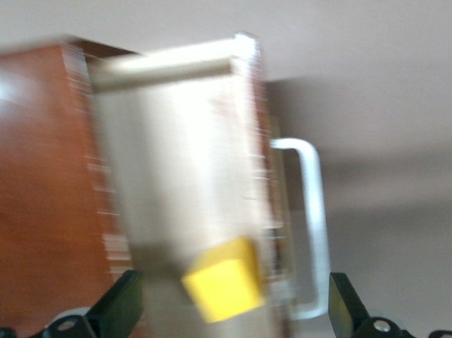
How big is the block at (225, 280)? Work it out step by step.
Physical span ≈ 6.4 cm
Endpoints: (212, 248), (239, 315)
Apparent span = √((239 - 212)² + (315 - 248)²) = 72 px
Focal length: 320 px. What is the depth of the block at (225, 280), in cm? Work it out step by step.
Distance from the camera = focal length · physical span / apparent span = 320 · 6.4 / 72 = 28.4 cm
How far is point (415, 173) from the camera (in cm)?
38.9
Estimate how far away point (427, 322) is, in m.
0.42
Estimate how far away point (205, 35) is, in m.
0.40
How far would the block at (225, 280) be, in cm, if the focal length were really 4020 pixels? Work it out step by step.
Distance from the camera = focal length · physical span / apparent span = 4020 · 6.4 / 72 = 357.3 cm
